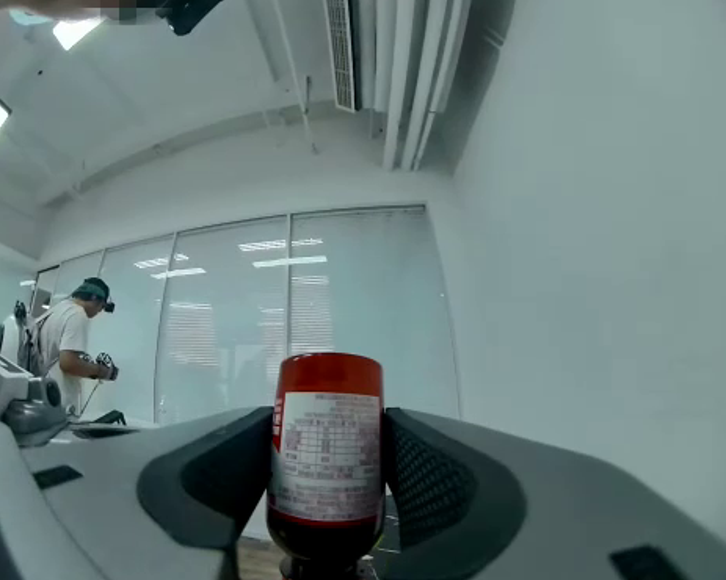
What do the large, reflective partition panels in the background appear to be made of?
Glass in thin frames
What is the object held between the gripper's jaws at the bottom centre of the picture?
Bottle
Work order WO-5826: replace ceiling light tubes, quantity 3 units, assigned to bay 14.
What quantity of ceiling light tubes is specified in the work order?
The work order specifies a quantity of 3 units.
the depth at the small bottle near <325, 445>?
0.2 feet.
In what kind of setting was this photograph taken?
The photograph was taken inside a white-walled room with pipes running along the ceiling.
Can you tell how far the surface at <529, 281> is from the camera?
3.7 feet.
